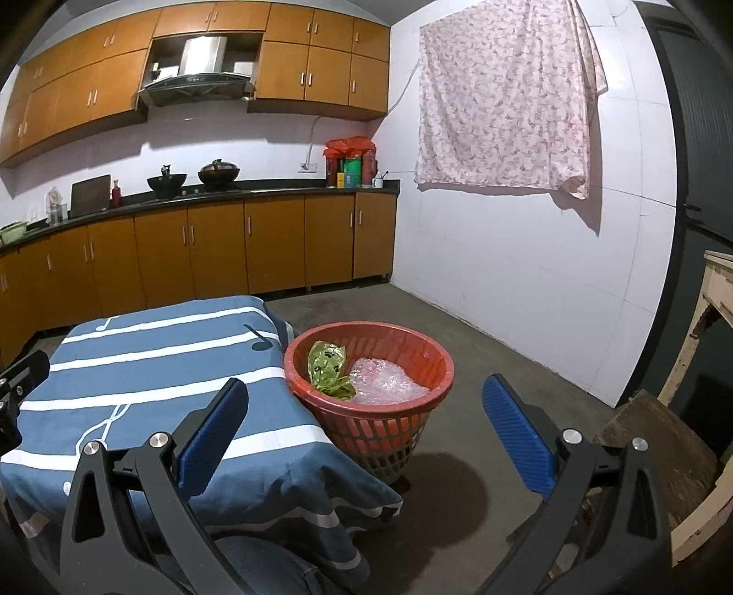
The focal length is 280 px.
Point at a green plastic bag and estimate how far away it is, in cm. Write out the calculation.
Position in the image: (326, 360)
Edges: (309, 376), (343, 368)
Apparent size = √((343 − 309)² + (376 − 368)²) = 35 px
Actual size ≈ 6.1 cm
Depth = focal length × actual size ÷ apparent size = 280 × 6.1 ÷ 35 = 48.8 cm
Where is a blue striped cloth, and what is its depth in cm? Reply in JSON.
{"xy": [143, 379], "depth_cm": 33.4}
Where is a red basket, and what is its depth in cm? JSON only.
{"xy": [380, 436], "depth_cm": 37.1}
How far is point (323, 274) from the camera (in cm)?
204.8
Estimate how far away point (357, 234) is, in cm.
206.1
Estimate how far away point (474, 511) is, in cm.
56.7
